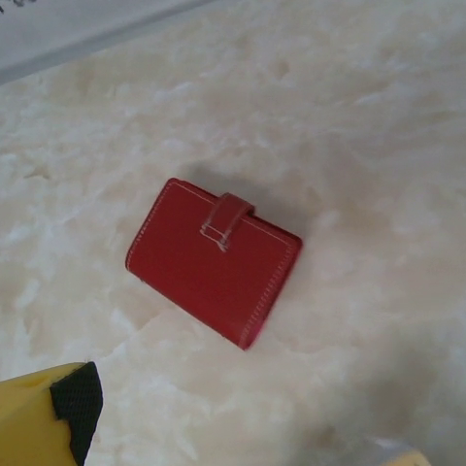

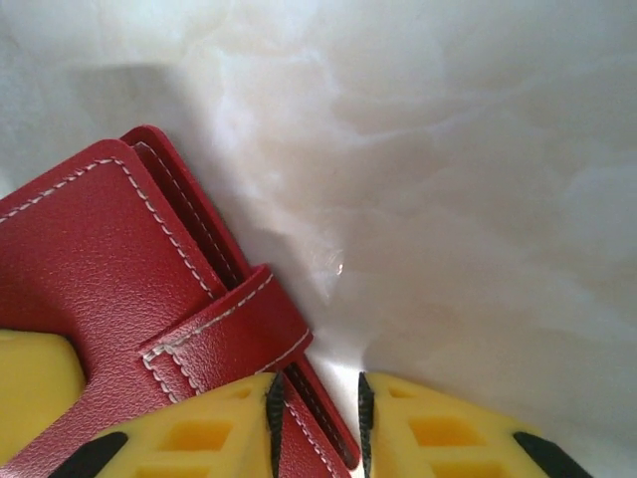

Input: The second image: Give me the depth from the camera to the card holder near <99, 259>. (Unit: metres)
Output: 0.09
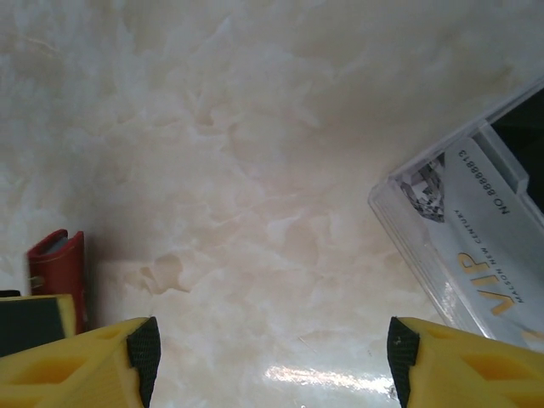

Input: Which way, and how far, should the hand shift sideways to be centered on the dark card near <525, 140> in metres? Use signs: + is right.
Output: +0.08
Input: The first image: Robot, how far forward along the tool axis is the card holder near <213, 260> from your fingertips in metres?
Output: 0.14
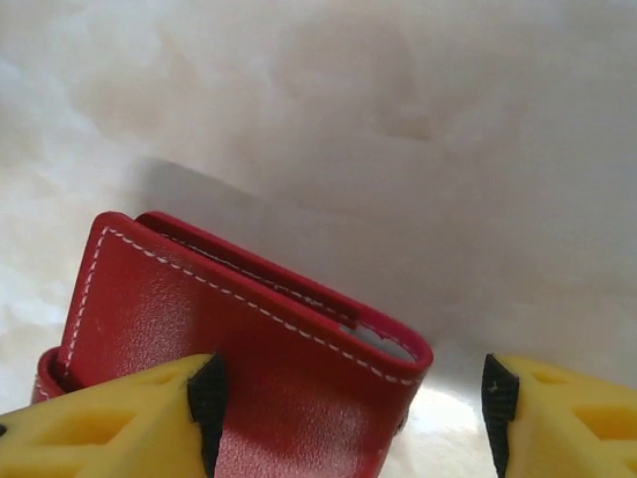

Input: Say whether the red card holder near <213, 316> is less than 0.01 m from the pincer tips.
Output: no
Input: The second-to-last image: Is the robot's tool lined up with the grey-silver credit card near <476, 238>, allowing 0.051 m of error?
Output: no
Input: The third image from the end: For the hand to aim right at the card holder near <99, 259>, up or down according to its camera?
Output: up
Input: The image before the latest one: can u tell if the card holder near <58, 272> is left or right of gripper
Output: left
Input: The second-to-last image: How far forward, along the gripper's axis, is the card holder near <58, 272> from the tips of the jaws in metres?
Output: 0.10
